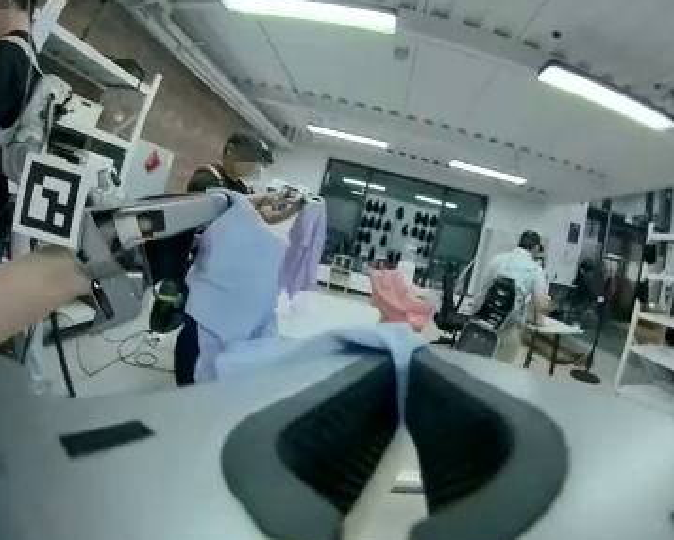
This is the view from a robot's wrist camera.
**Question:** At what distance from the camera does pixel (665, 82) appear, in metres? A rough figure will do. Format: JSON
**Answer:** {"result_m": 0.89}

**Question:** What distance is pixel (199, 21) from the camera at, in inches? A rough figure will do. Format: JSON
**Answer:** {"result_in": 89}

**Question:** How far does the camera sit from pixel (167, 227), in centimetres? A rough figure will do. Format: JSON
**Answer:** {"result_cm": 26}

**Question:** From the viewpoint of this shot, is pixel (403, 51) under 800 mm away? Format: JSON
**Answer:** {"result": false}

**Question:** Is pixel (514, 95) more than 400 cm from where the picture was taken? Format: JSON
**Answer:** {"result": false}

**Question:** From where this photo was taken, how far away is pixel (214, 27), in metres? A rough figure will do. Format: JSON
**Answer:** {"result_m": 2.33}

